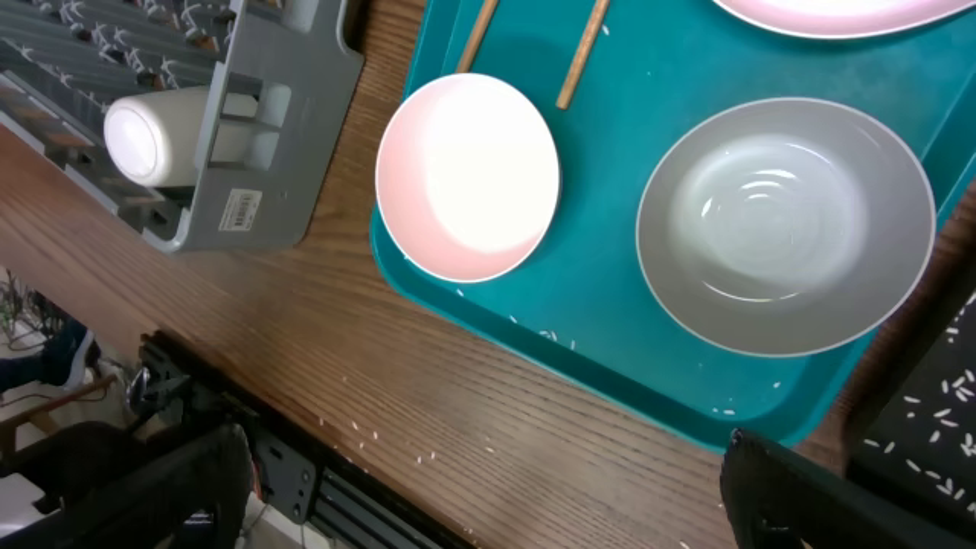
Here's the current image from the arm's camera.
For this frame, decide whether the end effector is aligned with the pink bowl at pixel (465, 160) to within 3.4 centimetres. Return a boolean.
Answer:
true
Is the teal tray at pixel (682, 61) higher or lower than the gripper's aim point in the wrist camera, and by what distance in centimetres? Roughly is fine.
Answer:
up: 6 centimetres
Relative to the hand, does the teal tray at pixel (682, 61) fall on the left or right?
Answer:
right
